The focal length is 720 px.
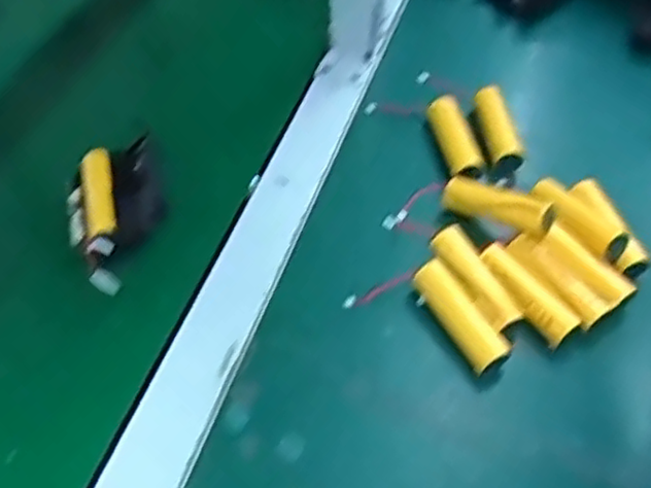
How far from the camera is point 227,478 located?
1.224 feet

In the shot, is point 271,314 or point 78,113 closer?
point 271,314

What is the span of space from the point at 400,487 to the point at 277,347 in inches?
4.14

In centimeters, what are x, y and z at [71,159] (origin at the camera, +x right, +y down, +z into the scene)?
(-35.7, -11.9, 100.4)

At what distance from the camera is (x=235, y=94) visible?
0.949 metres

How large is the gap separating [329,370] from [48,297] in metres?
0.260

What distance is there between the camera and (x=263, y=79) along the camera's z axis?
0.923m

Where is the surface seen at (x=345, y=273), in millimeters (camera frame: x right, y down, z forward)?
(13, 19, 454)

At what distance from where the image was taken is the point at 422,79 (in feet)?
1.798

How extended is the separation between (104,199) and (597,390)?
322 millimetres

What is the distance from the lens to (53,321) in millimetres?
555

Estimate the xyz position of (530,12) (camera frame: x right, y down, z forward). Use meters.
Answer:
(0.187, -0.210, 0.654)

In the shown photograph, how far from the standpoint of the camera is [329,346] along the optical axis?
42.9 cm

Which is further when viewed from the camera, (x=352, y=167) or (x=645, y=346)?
(x=352, y=167)

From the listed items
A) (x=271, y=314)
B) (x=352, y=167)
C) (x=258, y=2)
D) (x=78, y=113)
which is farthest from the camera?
(x=78, y=113)

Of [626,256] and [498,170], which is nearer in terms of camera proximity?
[626,256]

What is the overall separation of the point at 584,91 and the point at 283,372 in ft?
1.311

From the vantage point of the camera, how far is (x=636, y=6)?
2.068ft

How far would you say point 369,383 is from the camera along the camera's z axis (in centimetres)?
41.5

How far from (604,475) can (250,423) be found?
19.0cm

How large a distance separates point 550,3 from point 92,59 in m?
0.623

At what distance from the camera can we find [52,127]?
0.980 meters

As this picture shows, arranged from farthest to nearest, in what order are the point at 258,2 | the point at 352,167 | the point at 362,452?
the point at 258,2
the point at 352,167
the point at 362,452
